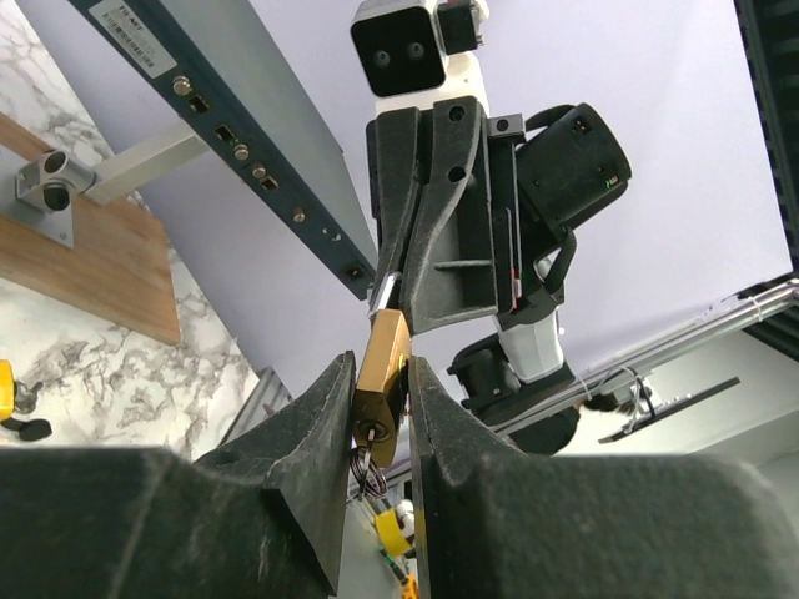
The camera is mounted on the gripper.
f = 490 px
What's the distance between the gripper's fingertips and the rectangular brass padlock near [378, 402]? 1 in
